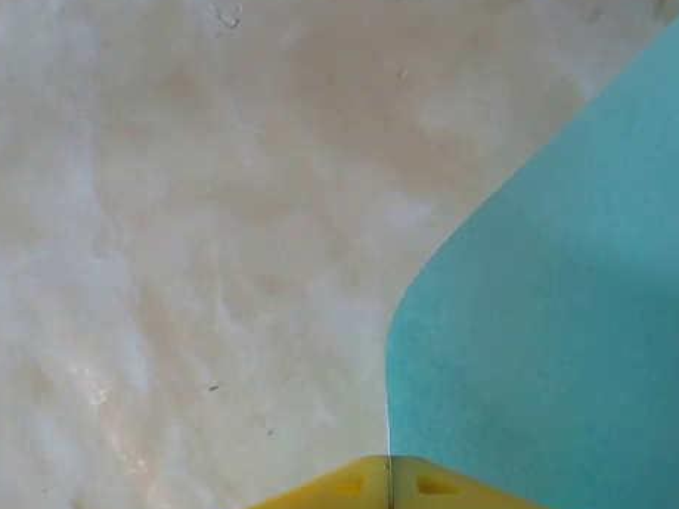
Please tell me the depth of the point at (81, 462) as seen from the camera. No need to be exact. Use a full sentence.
Relative to the camera, the point at (81, 462) sits at a depth of 13 centimetres.

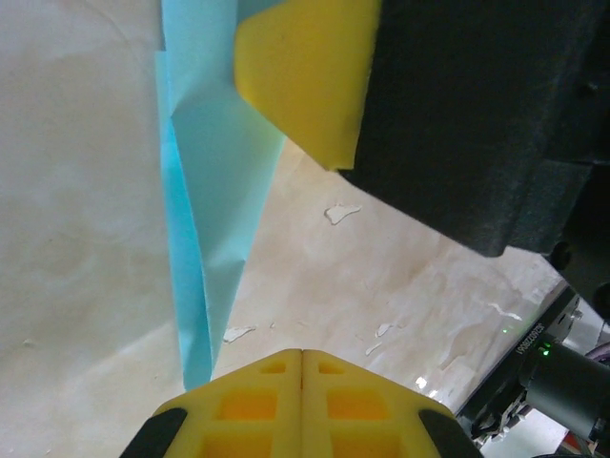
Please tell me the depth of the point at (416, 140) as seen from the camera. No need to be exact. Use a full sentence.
Relative to the camera, the point at (416, 140) sits at a depth of 6 centimetres.

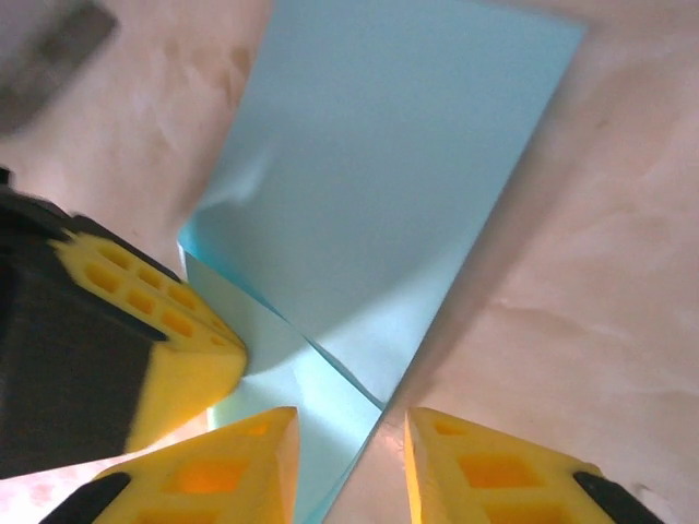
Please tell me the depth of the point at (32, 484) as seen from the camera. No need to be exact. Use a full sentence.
Relative to the camera, the point at (32, 484) sits at a depth of 20 centimetres.

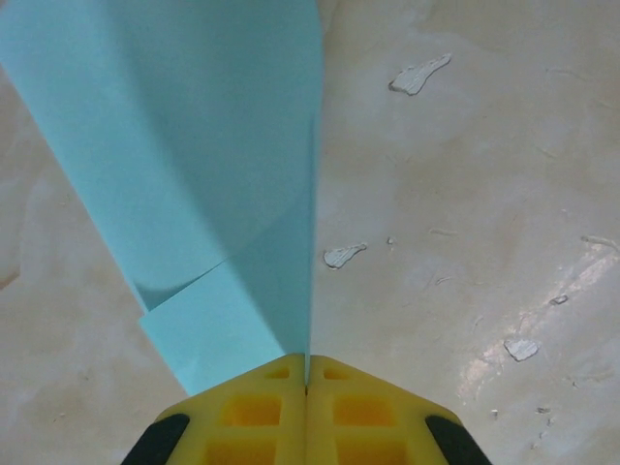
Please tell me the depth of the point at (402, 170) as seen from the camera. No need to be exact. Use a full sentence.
Relative to the camera, the point at (402, 170) sits at a depth of 10 centimetres.

